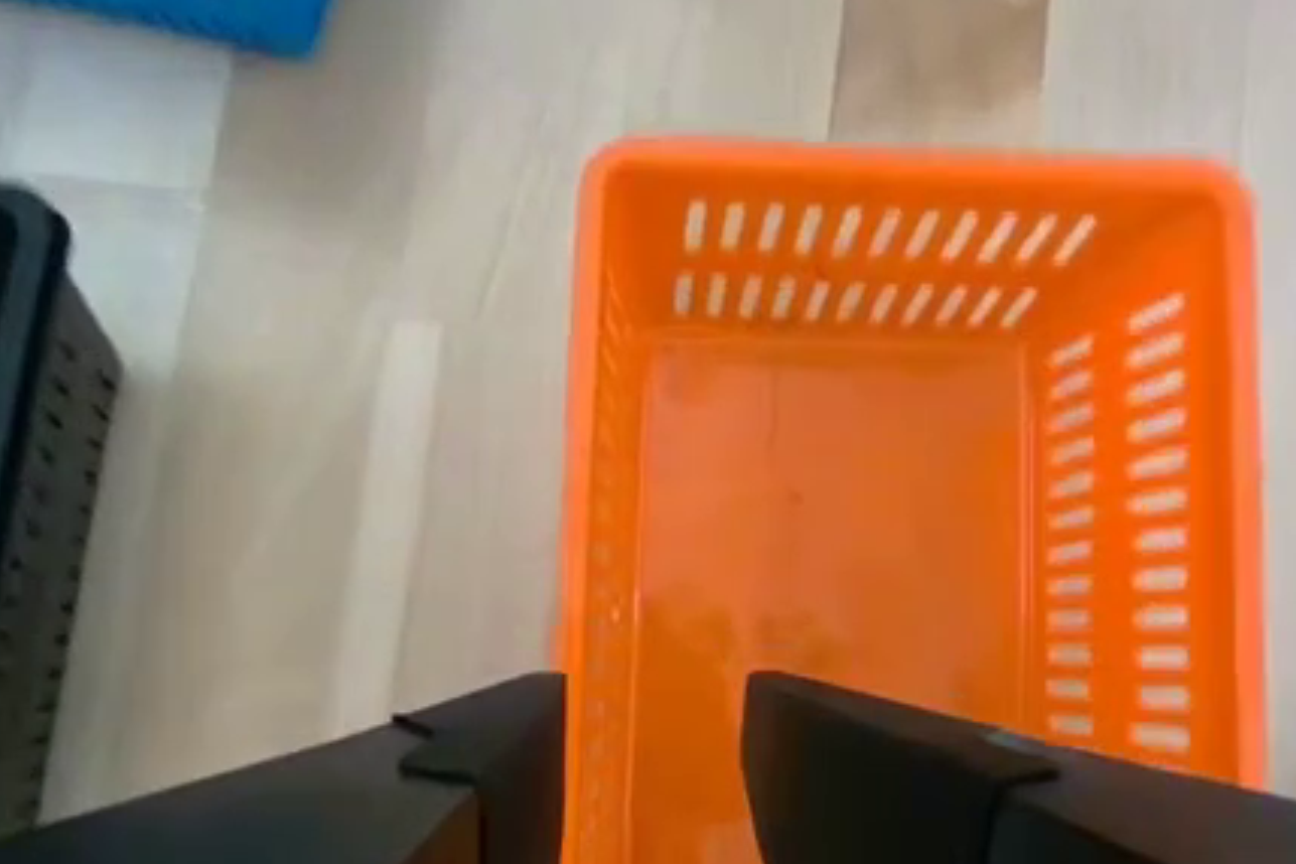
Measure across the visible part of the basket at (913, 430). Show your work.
Physical span ≈ 11.3 cm
Opposite edges: (564, 602), (1258, 630)
Span in the image = √((1258 - 564)² + (630 - 602)²) = 695 px
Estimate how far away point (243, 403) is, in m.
0.218
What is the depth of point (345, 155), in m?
0.224
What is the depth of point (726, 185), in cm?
16.1
